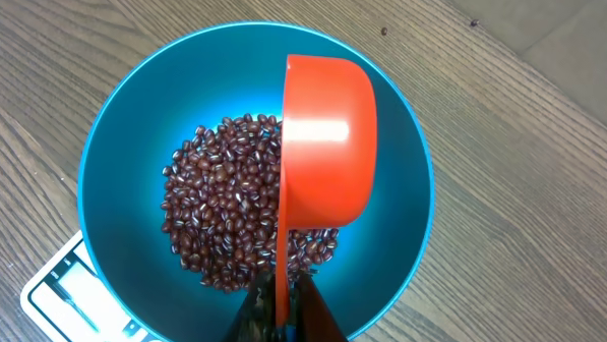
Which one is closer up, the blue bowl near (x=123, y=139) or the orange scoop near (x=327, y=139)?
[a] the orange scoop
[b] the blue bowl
a
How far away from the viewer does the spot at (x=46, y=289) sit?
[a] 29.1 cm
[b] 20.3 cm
b
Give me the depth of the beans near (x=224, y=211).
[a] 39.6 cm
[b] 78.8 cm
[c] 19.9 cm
c
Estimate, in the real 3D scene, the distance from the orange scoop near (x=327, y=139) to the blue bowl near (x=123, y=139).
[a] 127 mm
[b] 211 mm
a
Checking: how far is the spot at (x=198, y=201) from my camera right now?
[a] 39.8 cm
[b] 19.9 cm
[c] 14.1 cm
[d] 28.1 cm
b
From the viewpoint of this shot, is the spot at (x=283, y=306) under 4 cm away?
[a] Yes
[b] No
b
